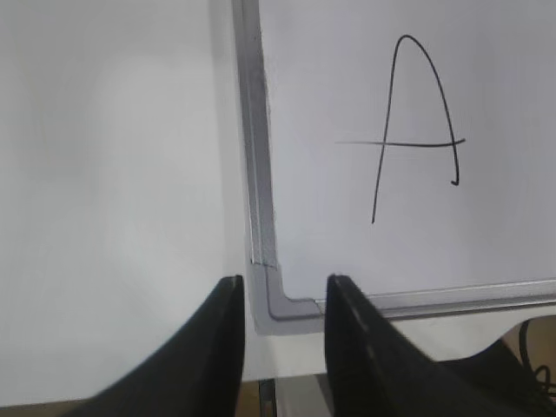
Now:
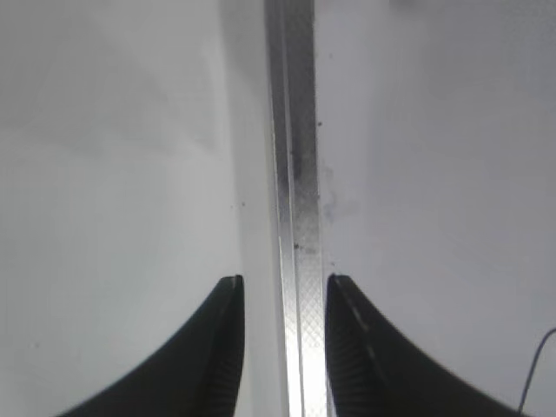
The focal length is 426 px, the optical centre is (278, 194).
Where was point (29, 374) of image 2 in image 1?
[71, 77]
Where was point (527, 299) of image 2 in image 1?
[386, 29]
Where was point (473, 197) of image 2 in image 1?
out of view
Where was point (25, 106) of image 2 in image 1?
out of view
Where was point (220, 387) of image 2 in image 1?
on the gripper
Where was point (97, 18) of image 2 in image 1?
out of view
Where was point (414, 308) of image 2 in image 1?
[319, 35]
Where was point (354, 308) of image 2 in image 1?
on the gripper
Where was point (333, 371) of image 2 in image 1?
on the gripper
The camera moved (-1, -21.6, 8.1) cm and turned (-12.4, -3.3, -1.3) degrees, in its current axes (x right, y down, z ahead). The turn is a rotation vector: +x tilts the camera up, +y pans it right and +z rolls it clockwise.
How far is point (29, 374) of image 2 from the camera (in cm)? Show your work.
Same point in image 1: (71, 77)
Lens distortion: small
With the camera's turn undone = (71, 77) rotated by (12.4, 3.3, 1.3) degrees = (88, -30)
Disparity in y = -30 − 374 = -404 px
Pixels from centre = -30 − 194 = -224 px
Depth = (focal length × move down − pixels from centre × move ahead) / disparity = (426 × (-21.6) − (-224) × 8.1) / (-404) = (-9201.6 − (-1814.4)) / (-404) = -7387.2 / (-404) = 18.3 cm
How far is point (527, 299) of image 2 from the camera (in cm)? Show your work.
Same point in image 1: (386, 29)
Lens distortion: small
With the camera's turn undone = (386, 29) rotated by (12.4, 3.3, 1.3) degrees = (433, -90)
Disparity in y = -90 − 299 = -389 px
Pixels from centre = -90 − 194 = -284 px
Depth = (focal length × move down − pixels from centre × move ahead) / disparity = (426 × (-21.6) − (-284) × 8.1) / (-389) = (-9201.6 − (-2300.4)) / (-389) = -6901.2 / (-389) = 17.7 cm
